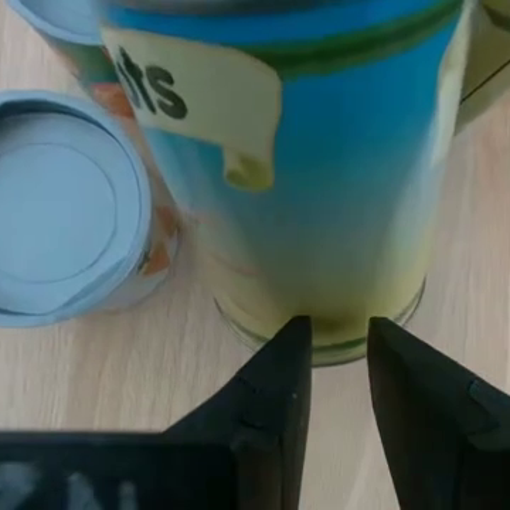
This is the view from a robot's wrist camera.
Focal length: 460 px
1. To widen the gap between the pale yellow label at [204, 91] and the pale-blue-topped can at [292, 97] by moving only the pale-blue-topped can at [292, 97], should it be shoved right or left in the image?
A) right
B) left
A
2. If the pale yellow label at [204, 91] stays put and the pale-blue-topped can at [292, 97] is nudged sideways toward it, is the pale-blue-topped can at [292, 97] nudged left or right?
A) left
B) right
A
